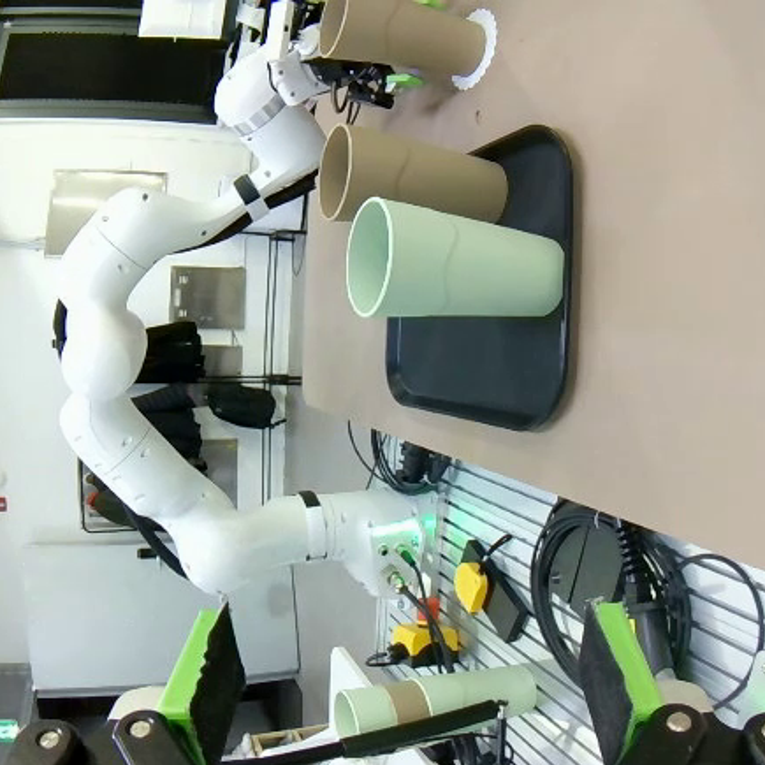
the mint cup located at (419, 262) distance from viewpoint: 41.9 centimetres
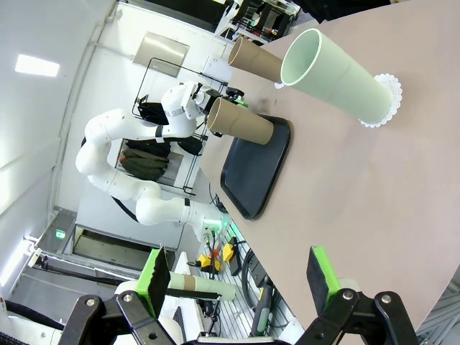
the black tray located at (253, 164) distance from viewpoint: 71.5 centimetres
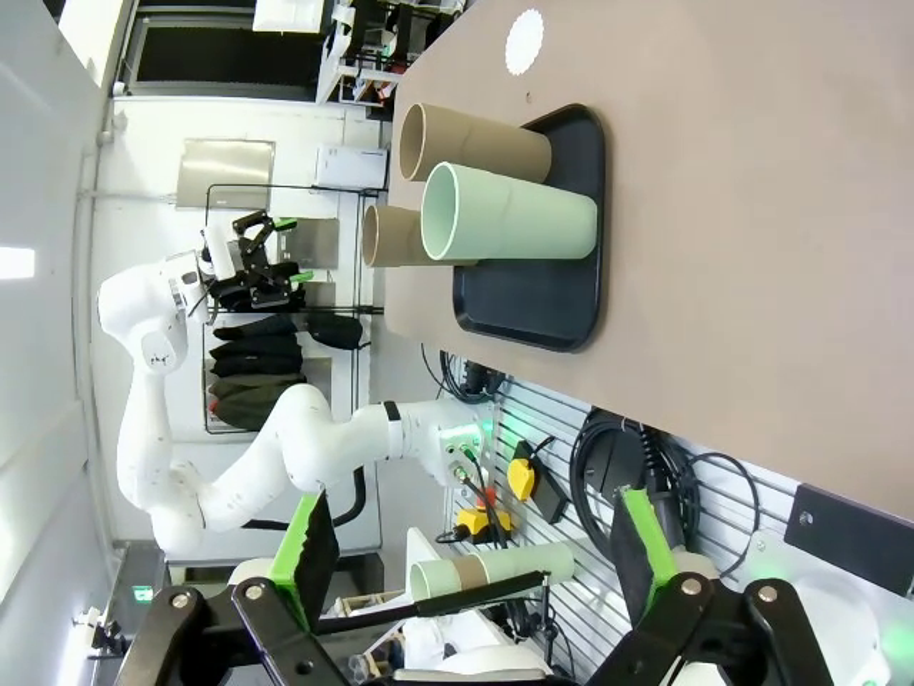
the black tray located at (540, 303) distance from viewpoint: 58.9 centimetres
